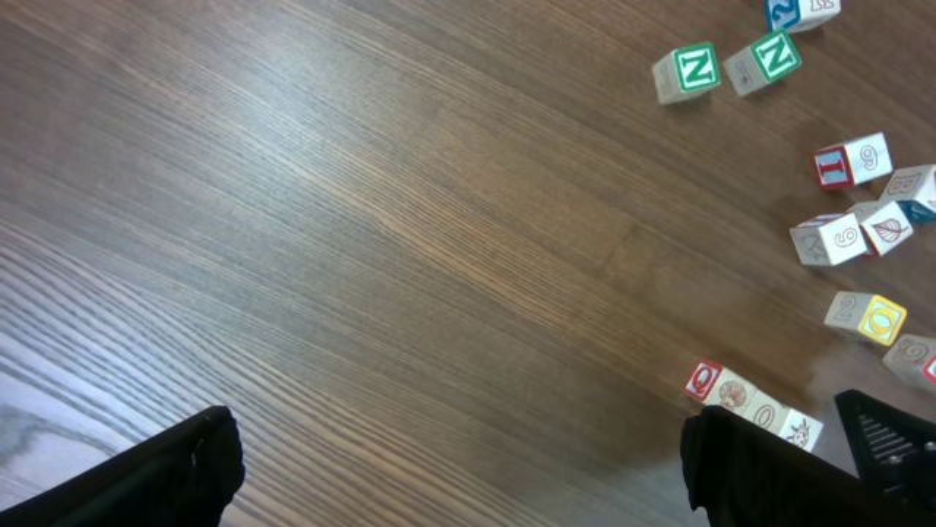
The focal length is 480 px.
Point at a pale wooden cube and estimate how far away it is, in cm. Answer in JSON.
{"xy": [829, 243], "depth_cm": 33.3}
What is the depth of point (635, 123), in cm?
35.0
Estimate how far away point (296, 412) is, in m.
0.335
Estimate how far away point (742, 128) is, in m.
0.357
